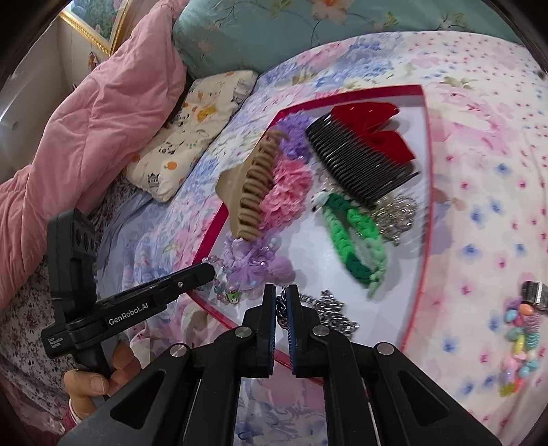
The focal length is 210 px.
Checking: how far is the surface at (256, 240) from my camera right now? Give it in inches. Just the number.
7.1
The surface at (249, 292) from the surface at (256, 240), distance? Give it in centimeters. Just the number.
5.0
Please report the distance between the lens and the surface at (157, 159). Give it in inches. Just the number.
17.3
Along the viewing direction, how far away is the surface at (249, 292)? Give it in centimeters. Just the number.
18.8
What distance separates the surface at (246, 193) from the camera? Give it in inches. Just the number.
7.4
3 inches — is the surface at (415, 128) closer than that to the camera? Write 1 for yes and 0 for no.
0
